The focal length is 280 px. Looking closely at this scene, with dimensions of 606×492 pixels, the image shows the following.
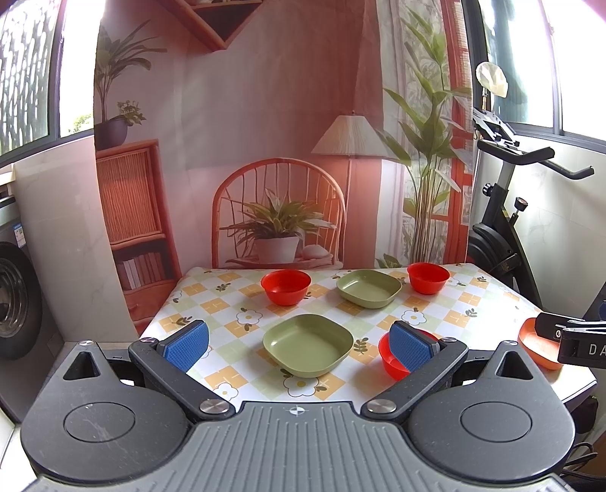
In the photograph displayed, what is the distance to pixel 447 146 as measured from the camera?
32.15 inches

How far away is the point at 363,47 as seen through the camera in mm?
655

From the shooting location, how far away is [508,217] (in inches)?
32.98

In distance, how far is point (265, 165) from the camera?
2.487 feet

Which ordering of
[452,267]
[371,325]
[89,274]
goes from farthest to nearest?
[89,274], [452,267], [371,325]

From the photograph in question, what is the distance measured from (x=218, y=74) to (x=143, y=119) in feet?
0.773

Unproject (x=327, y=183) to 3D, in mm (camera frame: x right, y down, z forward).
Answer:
(86, -214, 815)

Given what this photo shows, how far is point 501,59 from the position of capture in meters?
1.004

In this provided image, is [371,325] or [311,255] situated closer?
[371,325]

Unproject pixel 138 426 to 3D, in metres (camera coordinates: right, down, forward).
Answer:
(-0.035, 0.038, 0.047)

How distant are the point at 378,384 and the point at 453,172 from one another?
2.569 ft

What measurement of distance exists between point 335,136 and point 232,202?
0.350m

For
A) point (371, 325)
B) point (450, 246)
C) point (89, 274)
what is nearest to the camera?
point (371, 325)

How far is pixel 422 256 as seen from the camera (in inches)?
37.65

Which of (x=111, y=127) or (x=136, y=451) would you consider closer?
(x=136, y=451)

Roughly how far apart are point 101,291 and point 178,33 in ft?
3.654

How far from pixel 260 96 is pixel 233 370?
66.5cm

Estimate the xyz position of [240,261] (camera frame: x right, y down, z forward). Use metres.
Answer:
(-0.182, 0.018, 0.890)

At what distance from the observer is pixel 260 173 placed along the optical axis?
0.765m

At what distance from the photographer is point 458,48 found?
0.681 metres

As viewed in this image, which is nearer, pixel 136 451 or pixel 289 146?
pixel 136 451

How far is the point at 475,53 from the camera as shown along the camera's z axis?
1049 millimetres

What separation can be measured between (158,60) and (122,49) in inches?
5.25
